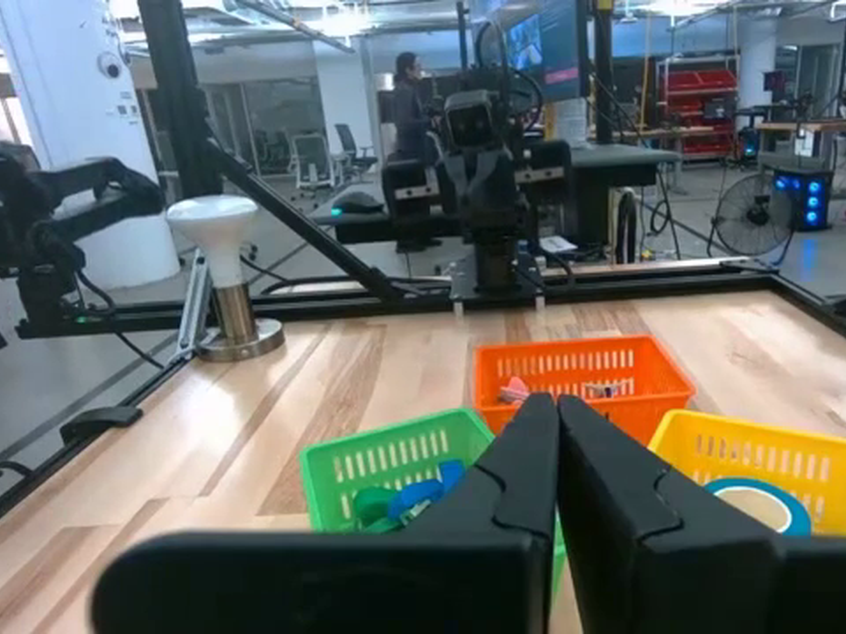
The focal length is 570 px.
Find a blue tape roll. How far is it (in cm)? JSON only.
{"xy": [792, 518], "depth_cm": 30.8}
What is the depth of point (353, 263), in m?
0.749
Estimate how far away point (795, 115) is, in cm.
392.2
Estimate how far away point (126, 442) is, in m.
0.487
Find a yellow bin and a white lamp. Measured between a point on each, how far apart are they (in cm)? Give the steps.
Yellow bin: at (718, 448), depth ≈ 35.4 cm
White lamp: at (212, 219), depth ≈ 59.7 cm
Difference across the image ≈ 47.6 cm
Depth difference = 59.7 − 35.4 = 24.3 cm
Distance = √(difference across the image² + depth difference²) = √(47.6² + 24.3²) = 53.4 cm
